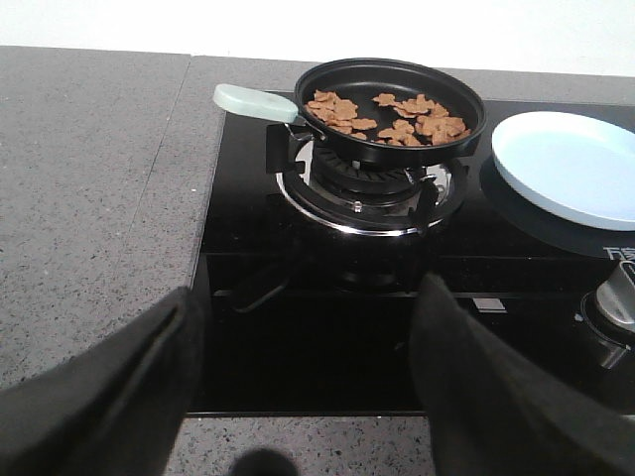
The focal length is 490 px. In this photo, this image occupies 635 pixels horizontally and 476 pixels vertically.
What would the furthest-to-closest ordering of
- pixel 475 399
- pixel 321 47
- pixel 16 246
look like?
pixel 321 47 > pixel 16 246 > pixel 475 399

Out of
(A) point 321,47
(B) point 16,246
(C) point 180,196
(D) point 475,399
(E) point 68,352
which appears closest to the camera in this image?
(D) point 475,399

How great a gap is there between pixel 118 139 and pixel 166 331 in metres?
0.460

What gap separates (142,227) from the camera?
0.409 metres

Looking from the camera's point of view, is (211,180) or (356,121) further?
(211,180)

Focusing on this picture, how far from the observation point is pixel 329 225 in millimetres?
414

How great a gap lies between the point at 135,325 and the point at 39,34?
69.6 cm

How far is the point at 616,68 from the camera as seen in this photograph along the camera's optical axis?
71.7cm

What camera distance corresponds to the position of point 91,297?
351 millimetres

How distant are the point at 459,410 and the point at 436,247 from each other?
1.062ft

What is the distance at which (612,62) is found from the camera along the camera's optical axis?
2.332 ft

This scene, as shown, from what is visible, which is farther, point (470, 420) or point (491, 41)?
point (491, 41)

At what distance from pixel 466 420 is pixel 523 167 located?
1.480ft

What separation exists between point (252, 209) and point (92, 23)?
0.399 m

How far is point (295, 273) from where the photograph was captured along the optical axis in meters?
0.378

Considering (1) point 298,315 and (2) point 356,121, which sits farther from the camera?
(2) point 356,121

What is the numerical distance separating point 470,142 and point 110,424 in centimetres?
35.8

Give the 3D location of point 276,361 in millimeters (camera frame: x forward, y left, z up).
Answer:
(318, 27, -95)

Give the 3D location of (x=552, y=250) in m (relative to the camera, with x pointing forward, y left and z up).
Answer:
(0.415, -0.198, -0.029)

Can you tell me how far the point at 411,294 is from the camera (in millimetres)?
369

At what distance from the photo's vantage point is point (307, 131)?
42.5cm

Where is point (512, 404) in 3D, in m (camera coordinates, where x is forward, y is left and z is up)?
(0.078, -0.031, -0.030)

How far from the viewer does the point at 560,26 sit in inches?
26.42
